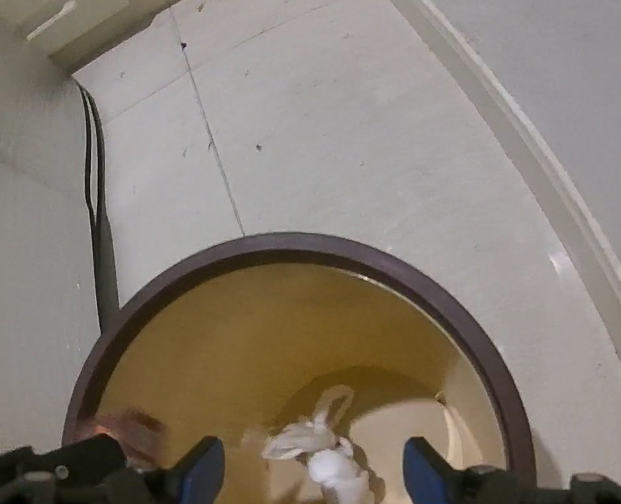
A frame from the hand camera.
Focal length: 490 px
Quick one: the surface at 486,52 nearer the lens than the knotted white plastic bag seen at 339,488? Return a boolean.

False

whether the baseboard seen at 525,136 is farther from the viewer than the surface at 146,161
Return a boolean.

False

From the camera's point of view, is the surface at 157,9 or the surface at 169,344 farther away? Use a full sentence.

Between the surface at 169,344 and the surface at 157,9, the more distant from the lens is the surface at 157,9.

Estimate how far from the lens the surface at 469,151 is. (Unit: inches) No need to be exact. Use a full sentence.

From the viewpoint of this photo, the surface at 469,151 is 21 in away.

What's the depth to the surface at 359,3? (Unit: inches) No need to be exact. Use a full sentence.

The distance between the lens and the surface at 359,3 is 26 in.

